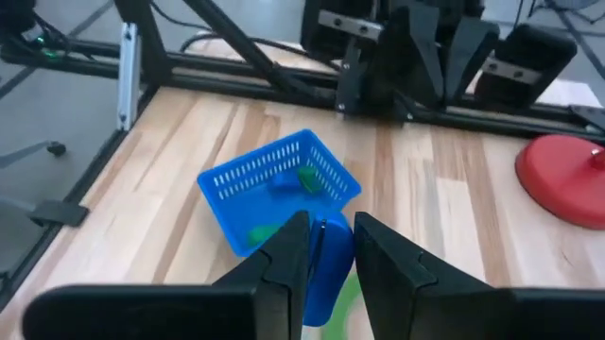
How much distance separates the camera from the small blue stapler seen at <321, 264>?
10.8 cm
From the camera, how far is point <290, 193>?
40.1 cm
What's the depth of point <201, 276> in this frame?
33.3 cm
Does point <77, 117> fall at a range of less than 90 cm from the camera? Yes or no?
no
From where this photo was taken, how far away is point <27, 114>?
153.1 cm
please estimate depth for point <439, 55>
19.9 cm
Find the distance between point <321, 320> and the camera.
11.4 cm
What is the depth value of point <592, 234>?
38.5 cm
